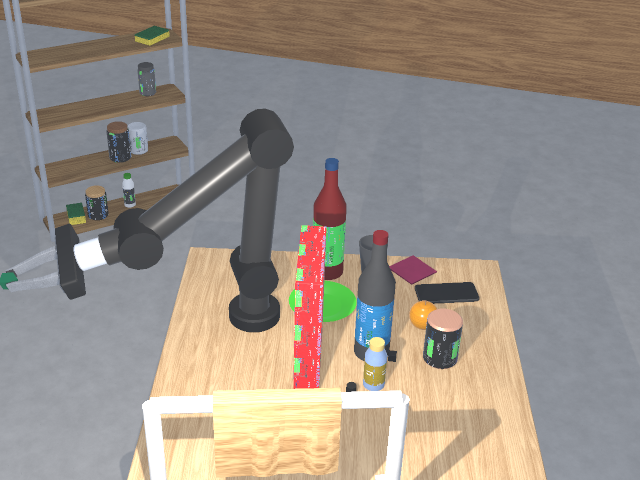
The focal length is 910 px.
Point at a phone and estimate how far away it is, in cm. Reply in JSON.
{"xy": [447, 292], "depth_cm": 212.2}
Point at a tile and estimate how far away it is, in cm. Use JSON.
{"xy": [412, 269], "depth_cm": 220.2}
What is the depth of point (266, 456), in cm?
146.3
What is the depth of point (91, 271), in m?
3.348
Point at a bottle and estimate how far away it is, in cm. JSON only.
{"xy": [375, 365], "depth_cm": 181.3}
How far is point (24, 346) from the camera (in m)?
2.993
